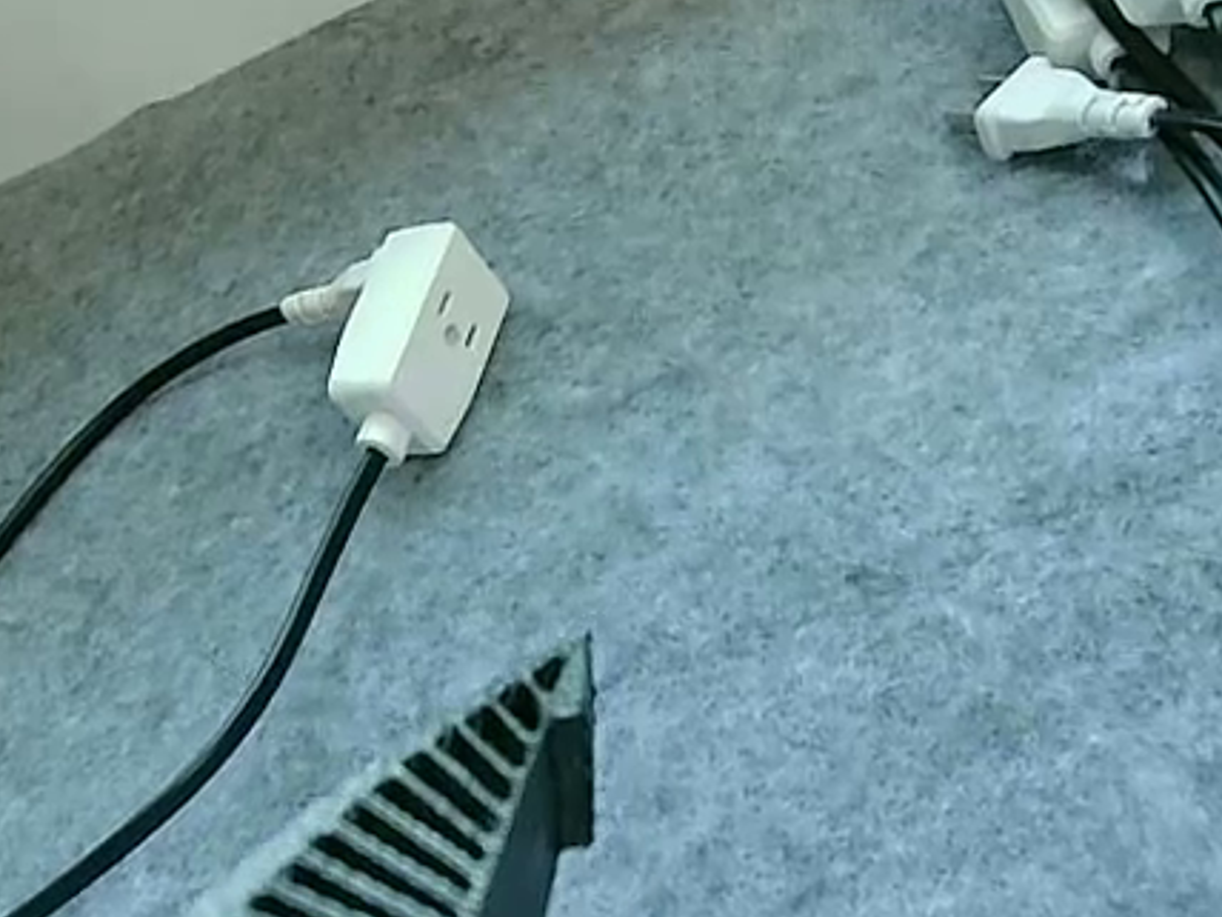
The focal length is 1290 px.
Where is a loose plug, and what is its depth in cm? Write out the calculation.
Position in the image: (1034, 107)
Opposite edges: (974, 113), (1132, 91)
Apparent size = √((1132 − 974)² + (113 − 91)²) = 160 px
Real size ≈ 4.0 cm
Distance = focal length × real size ÷ apparent size = 1290 × 4.0 ÷ 160 = 32.2 cm
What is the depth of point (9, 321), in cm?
45.4
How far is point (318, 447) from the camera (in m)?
0.356
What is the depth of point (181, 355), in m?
0.402
